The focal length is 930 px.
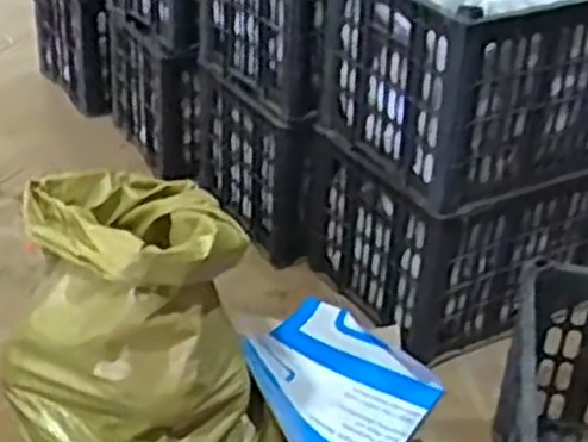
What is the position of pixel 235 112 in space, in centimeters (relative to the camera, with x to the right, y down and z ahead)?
(-10.2, -18.8, 160.9)

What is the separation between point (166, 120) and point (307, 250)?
1.406 ft

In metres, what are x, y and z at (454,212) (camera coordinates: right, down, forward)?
(0.222, -0.011, 1.296)

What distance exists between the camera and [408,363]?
56.20 inches

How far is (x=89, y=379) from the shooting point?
1004mm

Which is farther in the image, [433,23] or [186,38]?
[186,38]

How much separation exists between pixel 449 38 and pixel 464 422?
57.8cm

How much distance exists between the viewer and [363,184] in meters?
1.42

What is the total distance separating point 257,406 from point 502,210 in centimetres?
45.4

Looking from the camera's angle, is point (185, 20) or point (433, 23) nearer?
point (433, 23)

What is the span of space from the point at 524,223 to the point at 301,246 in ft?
1.22

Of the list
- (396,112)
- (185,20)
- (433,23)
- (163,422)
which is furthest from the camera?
(185,20)

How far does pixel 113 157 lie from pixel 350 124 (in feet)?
2.13

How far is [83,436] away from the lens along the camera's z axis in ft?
3.44

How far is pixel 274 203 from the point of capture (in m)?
1.56

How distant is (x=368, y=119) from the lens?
1.37 m

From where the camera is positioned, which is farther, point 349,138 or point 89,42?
point 89,42

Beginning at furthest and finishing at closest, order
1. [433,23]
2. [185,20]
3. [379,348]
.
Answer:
[185,20], [379,348], [433,23]

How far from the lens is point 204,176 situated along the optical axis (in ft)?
5.96

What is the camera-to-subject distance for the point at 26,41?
2.59 metres

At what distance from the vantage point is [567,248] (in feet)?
5.21

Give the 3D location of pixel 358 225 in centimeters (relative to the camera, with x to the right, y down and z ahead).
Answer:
(10.2, 0.8, 145.9)

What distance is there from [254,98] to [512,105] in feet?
1.54
